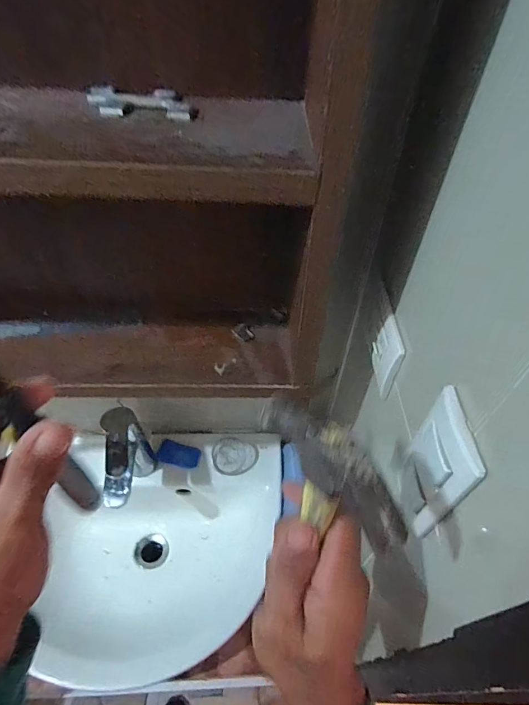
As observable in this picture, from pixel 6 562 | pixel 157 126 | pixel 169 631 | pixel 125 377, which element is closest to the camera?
pixel 6 562

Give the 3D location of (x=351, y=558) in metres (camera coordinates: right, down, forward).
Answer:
(0.054, 0.128, 0.222)

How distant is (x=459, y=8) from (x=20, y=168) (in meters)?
0.33

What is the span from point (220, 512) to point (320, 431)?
0.58 m

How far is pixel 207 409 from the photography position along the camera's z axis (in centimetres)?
74.0

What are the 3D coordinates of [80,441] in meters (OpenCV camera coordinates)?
(-0.326, 0.169, 0.710)

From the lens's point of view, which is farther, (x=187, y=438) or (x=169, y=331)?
(x=187, y=438)

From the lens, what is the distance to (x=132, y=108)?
1.074 ft

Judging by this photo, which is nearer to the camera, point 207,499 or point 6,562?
point 6,562

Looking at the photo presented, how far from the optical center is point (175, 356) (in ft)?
1.45

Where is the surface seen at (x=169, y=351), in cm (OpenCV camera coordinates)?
(-10.2, 0.5, 44.6)

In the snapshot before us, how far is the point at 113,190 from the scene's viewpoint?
0.27 metres

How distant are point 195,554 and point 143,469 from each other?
0.19 m

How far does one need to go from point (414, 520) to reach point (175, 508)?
0.55 m

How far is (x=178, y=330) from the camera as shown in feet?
1.51

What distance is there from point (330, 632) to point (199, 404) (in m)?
0.55

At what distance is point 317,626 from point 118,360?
328 millimetres

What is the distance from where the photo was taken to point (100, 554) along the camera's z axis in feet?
2.23

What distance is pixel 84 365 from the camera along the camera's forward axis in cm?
42.7

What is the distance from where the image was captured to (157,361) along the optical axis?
438 millimetres

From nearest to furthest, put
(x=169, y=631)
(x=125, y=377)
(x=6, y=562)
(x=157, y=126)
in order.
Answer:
1. (x=6, y=562)
2. (x=157, y=126)
3. (x=125, y=377)
4. (x=169, y=631)

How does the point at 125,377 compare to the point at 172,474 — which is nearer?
the point at 125,377

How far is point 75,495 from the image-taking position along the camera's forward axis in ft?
0.90
